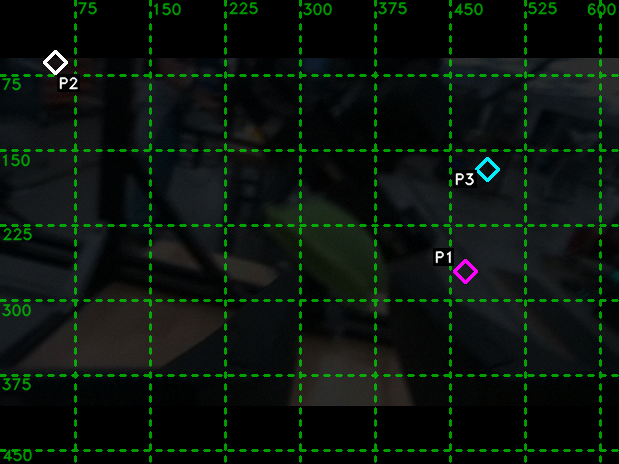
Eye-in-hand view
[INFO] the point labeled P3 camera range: 5.672 m
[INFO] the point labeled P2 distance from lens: 4.014 m
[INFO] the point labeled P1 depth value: 3.234 m
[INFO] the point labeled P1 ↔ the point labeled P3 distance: 3.043 m
